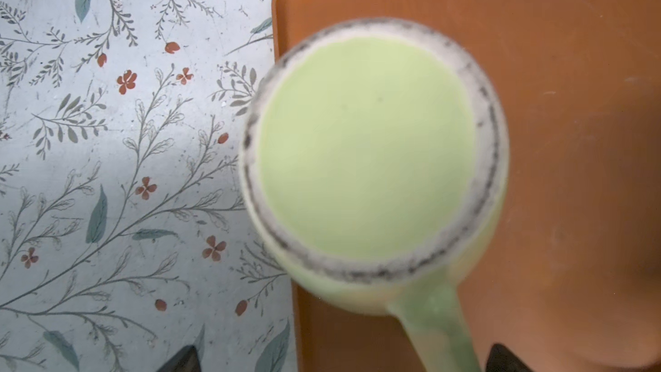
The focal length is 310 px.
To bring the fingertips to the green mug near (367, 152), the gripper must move 0.006 m right, 0.064 m up and 0.002 m forward.
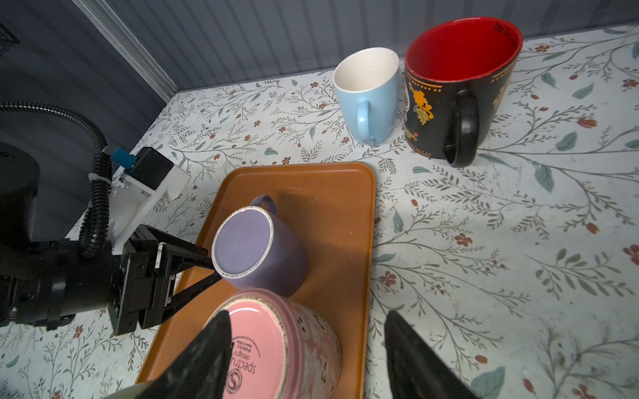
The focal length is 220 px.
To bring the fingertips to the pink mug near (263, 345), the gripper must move 0.028 m left, 0.063 m down and 0.029 m forward.
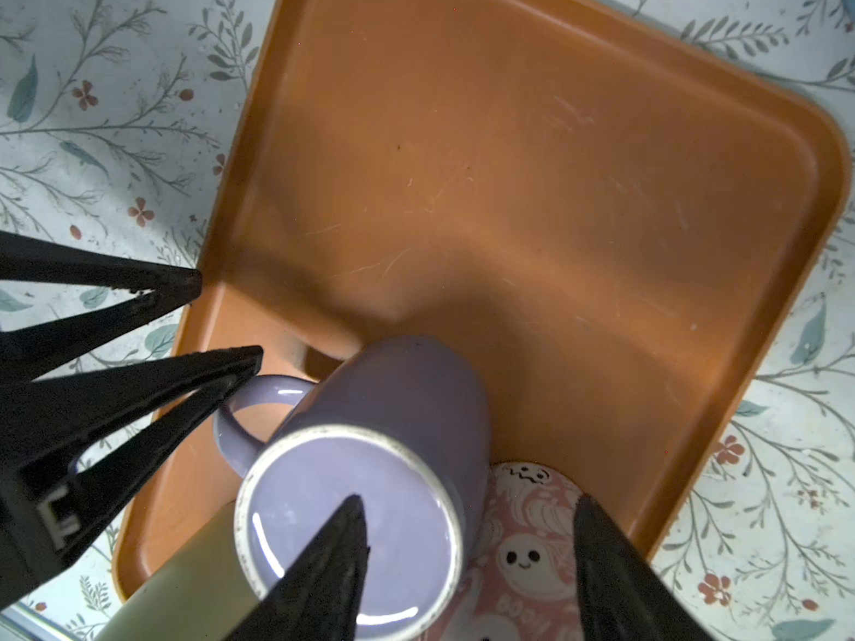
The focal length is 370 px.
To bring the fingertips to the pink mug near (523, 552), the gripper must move 0.020 m right, 0.047 m down and 0.019 m forward.
